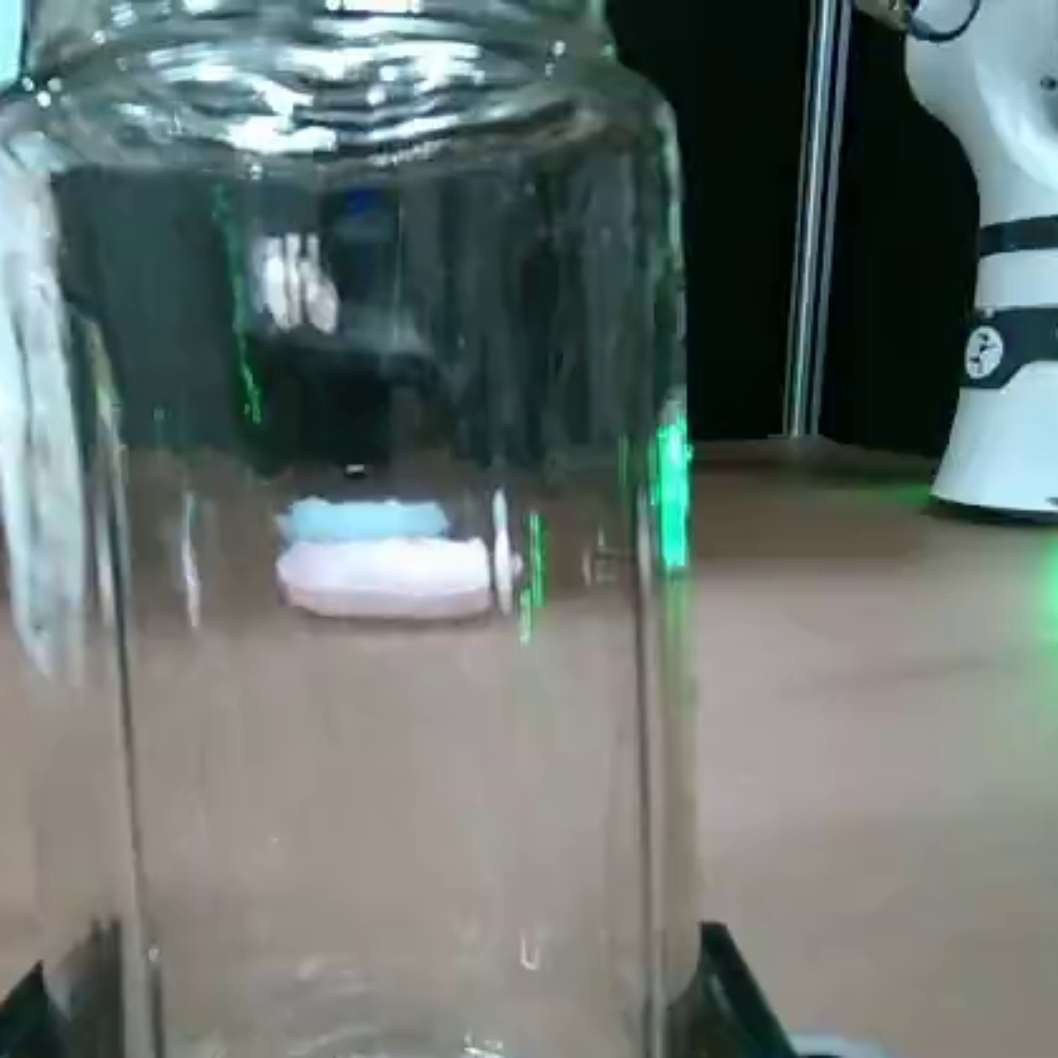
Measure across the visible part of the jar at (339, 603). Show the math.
True span ~ 7.8 cm
Opposite edges: (15, 617), (683, 589)
Span in the image = sqrt((683 - 15)**2 + (617 - 589)**2) = 669 px
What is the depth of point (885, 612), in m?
0.484
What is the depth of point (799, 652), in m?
0.423
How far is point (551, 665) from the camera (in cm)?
11.6
